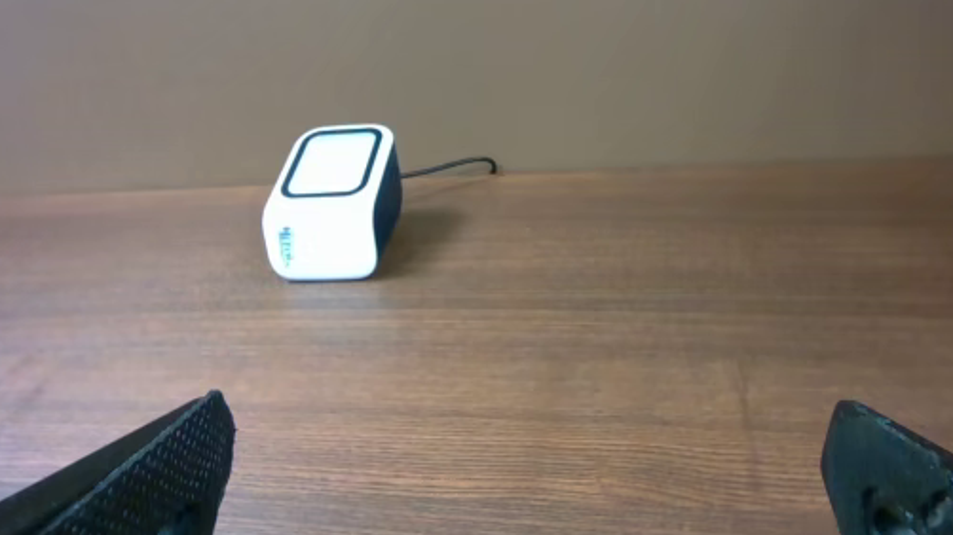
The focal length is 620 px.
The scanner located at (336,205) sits 403 mm from the gripper's fingertips.
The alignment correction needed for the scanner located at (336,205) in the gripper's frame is 148 mm to the left and 126 mm down.
